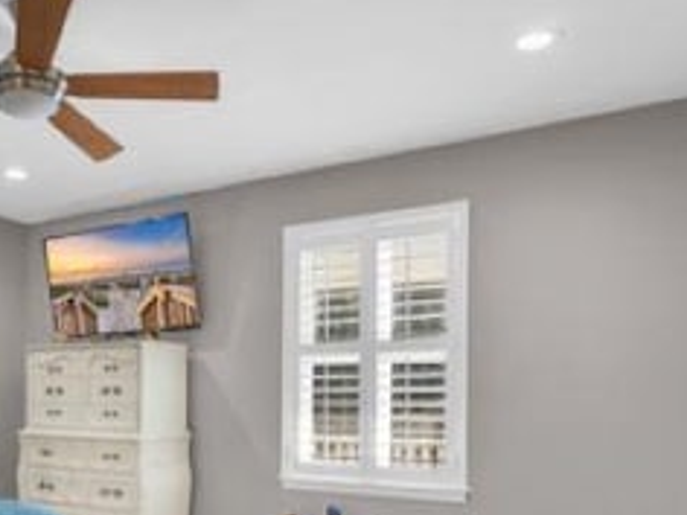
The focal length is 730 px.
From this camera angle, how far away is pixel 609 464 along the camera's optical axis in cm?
371

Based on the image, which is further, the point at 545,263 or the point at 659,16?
the point at 545,263

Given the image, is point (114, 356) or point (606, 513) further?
point (114, 356)

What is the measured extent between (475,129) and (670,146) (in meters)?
0.86

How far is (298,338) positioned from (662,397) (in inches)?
73.6

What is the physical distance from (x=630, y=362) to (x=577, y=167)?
3.20 feet

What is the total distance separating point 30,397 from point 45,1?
324 centimetres

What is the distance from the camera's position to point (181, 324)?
4.62 meters

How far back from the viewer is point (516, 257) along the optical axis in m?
4.03

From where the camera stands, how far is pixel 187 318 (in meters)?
4.61

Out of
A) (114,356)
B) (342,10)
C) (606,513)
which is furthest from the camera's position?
(114,356)

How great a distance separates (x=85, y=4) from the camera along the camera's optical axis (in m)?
2.61

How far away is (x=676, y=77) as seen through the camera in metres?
3.65

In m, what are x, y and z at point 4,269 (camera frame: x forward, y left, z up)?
(5.06, 2.53, -0.08)

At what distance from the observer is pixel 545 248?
3.99m

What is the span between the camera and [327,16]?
9.49ft

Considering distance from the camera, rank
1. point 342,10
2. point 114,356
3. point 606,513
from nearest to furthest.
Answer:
point 342,10, point 606,513, point 114,356

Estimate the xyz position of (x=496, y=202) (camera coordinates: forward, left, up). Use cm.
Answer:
(413, -71, 23)

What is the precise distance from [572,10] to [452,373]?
5.89 ft

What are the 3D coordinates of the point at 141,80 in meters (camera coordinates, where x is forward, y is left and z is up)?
(2.38, 0.67, 0.55)

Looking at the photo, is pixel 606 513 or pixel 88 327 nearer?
pixel 606 513

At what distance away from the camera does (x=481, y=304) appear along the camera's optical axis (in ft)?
13.3

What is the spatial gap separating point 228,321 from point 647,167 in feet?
7.72
